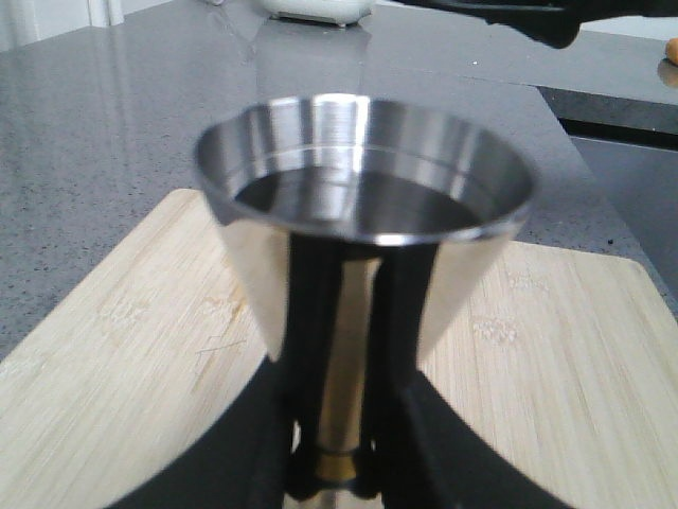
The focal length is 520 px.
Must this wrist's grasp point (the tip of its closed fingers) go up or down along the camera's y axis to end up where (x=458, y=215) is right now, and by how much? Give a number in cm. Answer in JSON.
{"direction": "up", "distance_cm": 3.6}

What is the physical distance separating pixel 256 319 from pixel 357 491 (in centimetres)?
4.3

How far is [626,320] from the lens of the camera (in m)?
0.252

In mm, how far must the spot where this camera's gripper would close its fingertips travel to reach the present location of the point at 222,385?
92

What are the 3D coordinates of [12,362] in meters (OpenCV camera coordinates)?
(-0.120, 0.047, 0.194)

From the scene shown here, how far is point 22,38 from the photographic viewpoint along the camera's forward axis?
64.5 centimetres

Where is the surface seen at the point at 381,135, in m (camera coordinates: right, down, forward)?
(0.007, -0.017, 0.092)

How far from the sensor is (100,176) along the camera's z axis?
364mm

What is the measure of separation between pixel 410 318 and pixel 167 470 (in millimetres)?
37

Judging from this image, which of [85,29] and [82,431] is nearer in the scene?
[82,431]

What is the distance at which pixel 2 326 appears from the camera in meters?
0.234

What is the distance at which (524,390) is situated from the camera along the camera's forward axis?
207mm

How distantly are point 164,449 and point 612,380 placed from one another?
0.175 meters

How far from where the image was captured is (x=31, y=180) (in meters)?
0.350

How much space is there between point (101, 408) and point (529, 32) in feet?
0.727

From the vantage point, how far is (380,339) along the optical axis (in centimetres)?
6.9

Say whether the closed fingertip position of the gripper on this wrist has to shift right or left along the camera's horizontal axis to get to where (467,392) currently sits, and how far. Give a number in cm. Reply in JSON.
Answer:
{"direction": "right", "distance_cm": 5.0}

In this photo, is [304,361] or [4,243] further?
[4,243]

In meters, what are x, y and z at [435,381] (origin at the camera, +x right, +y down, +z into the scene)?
(0.038, 0.058, 0.207)

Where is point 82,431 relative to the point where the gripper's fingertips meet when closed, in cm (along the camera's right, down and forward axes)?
(-8.4, 3.2, 5.6)

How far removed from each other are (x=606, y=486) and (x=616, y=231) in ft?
0.787

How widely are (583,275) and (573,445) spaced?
0.120m

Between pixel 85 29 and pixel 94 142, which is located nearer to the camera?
pixel 94 142

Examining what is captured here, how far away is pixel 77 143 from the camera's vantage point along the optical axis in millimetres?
406

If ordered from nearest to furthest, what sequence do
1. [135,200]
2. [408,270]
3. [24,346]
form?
1. [408,270]
2. [24,346]
3. [135,200]

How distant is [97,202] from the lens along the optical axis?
33.4 cm

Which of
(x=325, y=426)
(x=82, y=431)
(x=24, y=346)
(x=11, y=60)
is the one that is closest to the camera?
(x=325, y=426)
